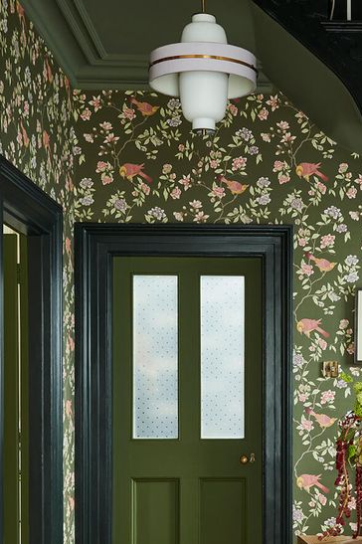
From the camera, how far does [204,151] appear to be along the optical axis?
5361 mm

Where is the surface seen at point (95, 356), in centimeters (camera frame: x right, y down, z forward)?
(-50, 50, 524)

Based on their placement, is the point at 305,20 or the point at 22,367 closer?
the point at 305,20

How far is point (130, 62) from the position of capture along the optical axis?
207 inches

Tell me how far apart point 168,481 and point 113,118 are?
86.4 inches

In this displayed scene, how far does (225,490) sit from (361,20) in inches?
107

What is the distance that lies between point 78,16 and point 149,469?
254 centimetres

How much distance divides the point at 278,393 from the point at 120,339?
1.00 meters

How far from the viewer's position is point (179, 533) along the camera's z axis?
5148 mm

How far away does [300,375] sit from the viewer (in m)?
5.16

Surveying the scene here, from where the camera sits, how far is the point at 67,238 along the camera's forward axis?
202 inches

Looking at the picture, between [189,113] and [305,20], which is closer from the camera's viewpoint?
[189,113]

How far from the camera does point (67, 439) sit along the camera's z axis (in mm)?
4936

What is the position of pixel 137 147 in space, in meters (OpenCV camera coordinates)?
(-0.25, -0.73, 5.39)

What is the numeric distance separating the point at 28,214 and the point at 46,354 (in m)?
0.74

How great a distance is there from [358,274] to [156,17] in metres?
1.83

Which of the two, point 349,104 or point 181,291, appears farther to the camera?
point 181,291

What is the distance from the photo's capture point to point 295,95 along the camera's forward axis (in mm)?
4910

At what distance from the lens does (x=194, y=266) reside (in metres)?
5.34

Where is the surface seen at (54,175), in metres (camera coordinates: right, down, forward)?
(-0.68, -0.51, 4.85)

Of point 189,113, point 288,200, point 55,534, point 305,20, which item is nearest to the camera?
point 189,113

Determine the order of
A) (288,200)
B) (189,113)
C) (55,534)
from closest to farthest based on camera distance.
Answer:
(189,113) < (55,534) < (288,200)

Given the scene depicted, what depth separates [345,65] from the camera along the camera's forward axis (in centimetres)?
366
